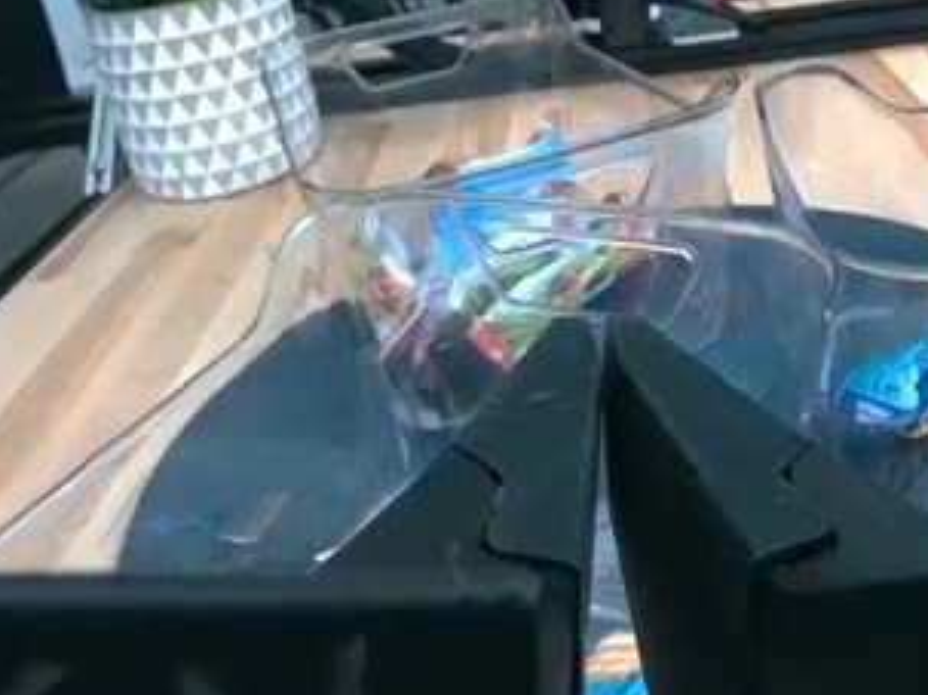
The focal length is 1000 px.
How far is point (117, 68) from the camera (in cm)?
61.3
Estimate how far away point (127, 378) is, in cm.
45.2
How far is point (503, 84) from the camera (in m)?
0.75
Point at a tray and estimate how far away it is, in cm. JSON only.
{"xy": [522, 84], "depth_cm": 75.0}
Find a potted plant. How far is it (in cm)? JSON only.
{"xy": [197, 50], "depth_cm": 60.1}
